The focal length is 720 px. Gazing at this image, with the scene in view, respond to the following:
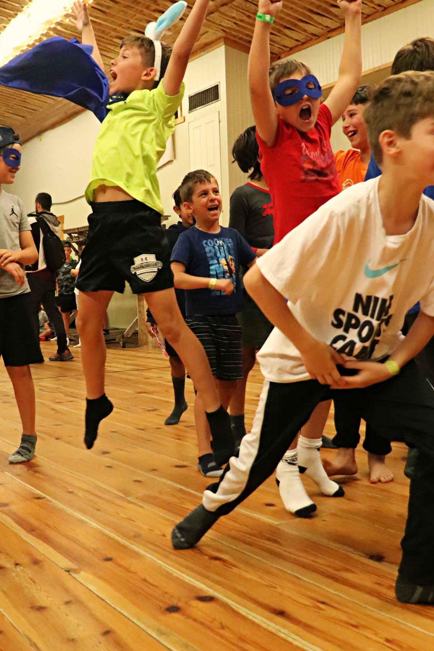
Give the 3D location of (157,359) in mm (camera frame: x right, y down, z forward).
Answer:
(-596, 337, 7281)

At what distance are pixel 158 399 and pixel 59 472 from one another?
1.81 m

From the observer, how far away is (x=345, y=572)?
1.61 meters

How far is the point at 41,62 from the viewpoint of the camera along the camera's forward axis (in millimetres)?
2541

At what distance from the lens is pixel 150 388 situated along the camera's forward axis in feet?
16.4

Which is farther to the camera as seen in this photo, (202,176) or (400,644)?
(202,176)

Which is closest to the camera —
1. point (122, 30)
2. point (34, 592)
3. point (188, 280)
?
point (34, 592)

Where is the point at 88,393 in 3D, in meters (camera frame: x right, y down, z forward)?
(-0.44, 0.23, 2.50)

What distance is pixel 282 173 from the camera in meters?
2.09

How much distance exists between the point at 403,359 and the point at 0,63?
9.87 meters

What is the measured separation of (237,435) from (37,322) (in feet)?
3.08

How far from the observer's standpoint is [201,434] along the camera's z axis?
2.45 metres

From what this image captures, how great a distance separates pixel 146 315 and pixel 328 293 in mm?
7242

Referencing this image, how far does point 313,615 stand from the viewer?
4.62 ft

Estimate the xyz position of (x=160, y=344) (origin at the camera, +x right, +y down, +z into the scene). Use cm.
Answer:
(-53, 18, 681)

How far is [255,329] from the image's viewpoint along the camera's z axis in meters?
2.92

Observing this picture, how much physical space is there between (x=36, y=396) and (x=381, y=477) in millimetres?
3024

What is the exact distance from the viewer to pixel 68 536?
1930 mm

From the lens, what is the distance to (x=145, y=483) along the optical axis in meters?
2.44

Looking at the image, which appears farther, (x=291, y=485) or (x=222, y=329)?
(x=222, y=329)

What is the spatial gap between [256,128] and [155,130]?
432 mm

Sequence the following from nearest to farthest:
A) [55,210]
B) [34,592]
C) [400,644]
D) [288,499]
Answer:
[400,644] → [34,592] → [288,499] → [55,210]

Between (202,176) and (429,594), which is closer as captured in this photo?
(429,594)
